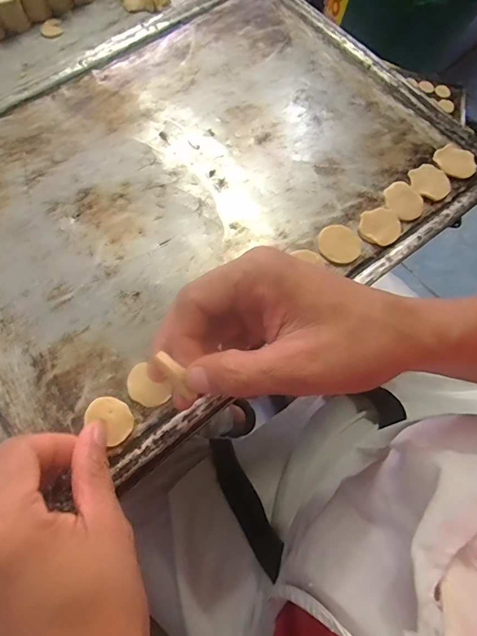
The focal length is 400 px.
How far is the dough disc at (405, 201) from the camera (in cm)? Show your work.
Opposite edges: (388, 187), (419, 217)
Physical span ≈ 3.5 cm
Span in pixels = √((419 - 388)² + (217 - 187)²) = 43 px
Depth = focal length · physical span / span in pixels = 400 · 3.5 / 43 = 32.6 cm
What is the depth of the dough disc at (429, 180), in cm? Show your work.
Opposite edges: (411, 169), (443, 199)
Physical span ≈ 3.5 cm
Span in pixels = √((443 - 411)² + (199 - 169)²) = 44 px
Depth = focal length · physical span / span in pixels = 400 · 3.5 / 44 = 31.8 cm
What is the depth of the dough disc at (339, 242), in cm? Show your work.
Opposite edges: (317, 244), (362, 244)
Physical span ≈ 3.4 cm
Span in pixels = 362 - 317 = 45 px
Depth = focal length · physical span / span in pixels = 400 · 3.4 / 45 = 30.2 cm
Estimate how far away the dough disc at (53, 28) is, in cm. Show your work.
Opposite edges: (39, 29), (63, 29)
Physical span ≈ 2.9 cm
Span in pixels = 63 - 39 = 24 px
Depth = focal length · physical span / span in pixels = 400 · 2.9 / 24 = 48.3 cm
